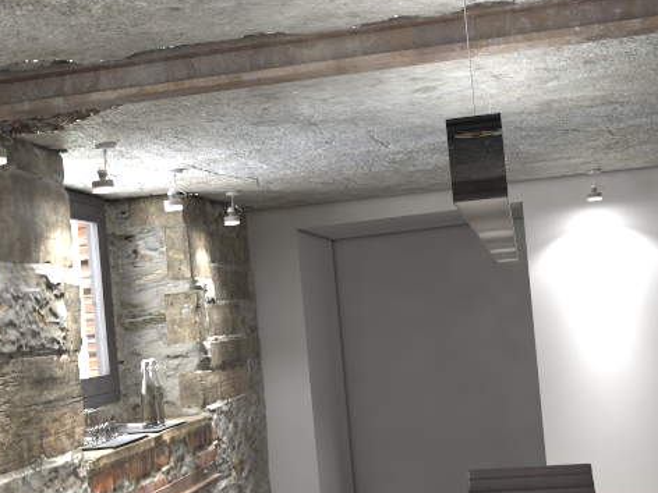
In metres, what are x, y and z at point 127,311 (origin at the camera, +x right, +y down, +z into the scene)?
(-0.98, 0.31, 5.95)

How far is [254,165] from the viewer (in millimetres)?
5194

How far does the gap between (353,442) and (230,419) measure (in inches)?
90.2

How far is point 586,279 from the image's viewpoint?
6.97m

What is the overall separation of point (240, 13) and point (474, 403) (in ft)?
19.9

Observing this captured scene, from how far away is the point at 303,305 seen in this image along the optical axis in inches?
284

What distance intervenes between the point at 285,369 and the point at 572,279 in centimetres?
170

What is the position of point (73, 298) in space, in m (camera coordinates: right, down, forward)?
(-0.89, 0.18, 4.23)

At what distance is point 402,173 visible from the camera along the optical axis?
6.08 m

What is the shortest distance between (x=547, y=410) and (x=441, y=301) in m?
1.64

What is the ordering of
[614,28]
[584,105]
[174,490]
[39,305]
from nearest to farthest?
[614,28]
[39,305]
[584,105]
[174,490]

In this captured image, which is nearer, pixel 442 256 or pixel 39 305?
pixel 39 305

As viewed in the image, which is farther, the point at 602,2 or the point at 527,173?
the point at 527,173

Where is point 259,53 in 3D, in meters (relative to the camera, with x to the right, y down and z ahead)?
(-0.17, -0.46, 2.95)

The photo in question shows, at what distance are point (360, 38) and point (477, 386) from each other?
5729mm

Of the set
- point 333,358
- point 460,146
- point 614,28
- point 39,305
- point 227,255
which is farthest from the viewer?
point 333,358

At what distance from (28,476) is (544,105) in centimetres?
214

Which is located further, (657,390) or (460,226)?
(460,226)

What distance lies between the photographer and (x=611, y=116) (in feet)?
15.8

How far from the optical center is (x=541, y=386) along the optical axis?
22.9 feet

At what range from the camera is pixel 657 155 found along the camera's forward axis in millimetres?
6371

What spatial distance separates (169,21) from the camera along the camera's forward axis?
2.65 metres

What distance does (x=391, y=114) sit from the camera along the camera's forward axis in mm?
4230
